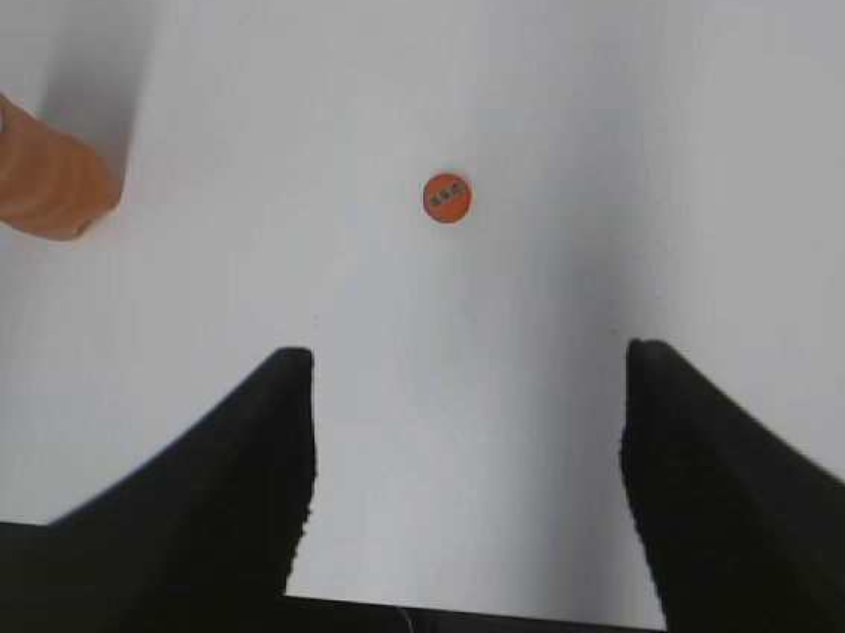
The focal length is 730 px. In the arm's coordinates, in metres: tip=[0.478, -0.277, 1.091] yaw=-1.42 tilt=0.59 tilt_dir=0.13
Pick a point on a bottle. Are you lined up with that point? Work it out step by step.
Bottle: at (57, 186)
Going straight down, the gripper lands at: (455, 379)
Offset right in the picture ≈ -0.213 m
Offset up in the picture ≈ 0.104 m
Picture right, in the arm's axes = (cos(yaw), sin(yaw)) = (cos(-1.42), sin(-1.42)) = (0.150, -0.989)
Picture up, in the arm's axes = (-sin(yaw), cos(yaw)) = (0.989, 0.150)
Move = offset right × picture right + offset up × picture up = -0.213 × (0.150, -0.989) + 0.104 × (0.989, 0.150) = (0.071, 0.226) m
Target = tip + move = (0.478, -0.277) + (0.071, 0.226) = (0.549, -0.051) m
Distance to move = √(0.071² + 0.226²) = 0.237 m
Lined up (within 0.02 m)? 0.237 ≥ 0.02, so no
